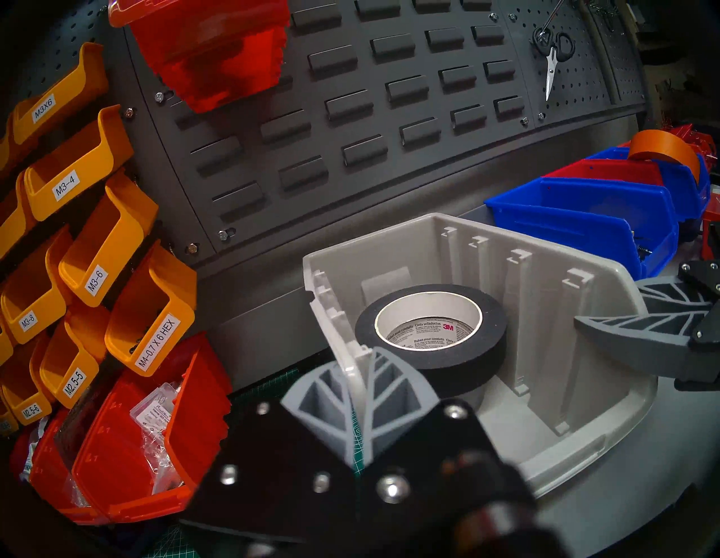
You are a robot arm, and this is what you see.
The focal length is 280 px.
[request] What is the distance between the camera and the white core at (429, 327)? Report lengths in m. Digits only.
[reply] 0.221
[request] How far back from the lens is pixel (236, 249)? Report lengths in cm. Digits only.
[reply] 29.0
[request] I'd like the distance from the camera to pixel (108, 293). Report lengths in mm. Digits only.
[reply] 249
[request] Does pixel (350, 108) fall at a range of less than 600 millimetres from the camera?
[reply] yes
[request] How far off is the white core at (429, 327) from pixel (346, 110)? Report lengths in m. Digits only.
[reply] 0.238
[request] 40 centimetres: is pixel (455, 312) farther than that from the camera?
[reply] no
